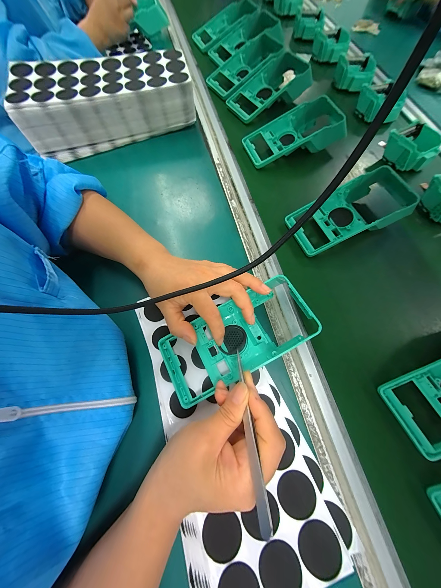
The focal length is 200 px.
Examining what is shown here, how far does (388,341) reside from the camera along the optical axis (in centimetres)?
26.5

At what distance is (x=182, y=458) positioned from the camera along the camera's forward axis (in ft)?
0.468

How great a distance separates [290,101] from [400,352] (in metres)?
0.551

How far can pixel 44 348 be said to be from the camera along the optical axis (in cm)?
17.0

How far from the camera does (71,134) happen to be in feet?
1.142

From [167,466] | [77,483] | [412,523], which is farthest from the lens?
[412,523]

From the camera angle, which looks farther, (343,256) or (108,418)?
(343,256)

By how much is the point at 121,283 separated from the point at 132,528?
259 millimetres

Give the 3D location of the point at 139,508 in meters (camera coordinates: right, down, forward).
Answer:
(-0.063, 0.165, 0.150)

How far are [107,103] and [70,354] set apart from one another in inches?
16.16

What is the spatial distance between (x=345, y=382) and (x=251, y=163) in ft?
1.329

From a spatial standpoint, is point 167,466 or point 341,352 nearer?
point 167,466

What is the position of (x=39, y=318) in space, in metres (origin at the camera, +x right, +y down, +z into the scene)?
(-0.154, 0.021, 0.166)

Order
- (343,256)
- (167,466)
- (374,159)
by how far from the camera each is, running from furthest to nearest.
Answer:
(374,159) → (343,256) → (167,466)

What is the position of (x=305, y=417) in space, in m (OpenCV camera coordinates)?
(0.100, 0.145, 0.229)

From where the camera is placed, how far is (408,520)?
202mm

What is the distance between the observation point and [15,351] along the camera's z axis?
161mm

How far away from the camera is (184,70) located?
1.128 feet

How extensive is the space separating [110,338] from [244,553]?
0.231 metres

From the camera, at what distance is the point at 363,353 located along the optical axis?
26.3 cm

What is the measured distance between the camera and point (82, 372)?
7.64 inches

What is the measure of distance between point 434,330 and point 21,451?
462 millimetres

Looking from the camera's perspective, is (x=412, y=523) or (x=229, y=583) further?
(x=412, y=523)
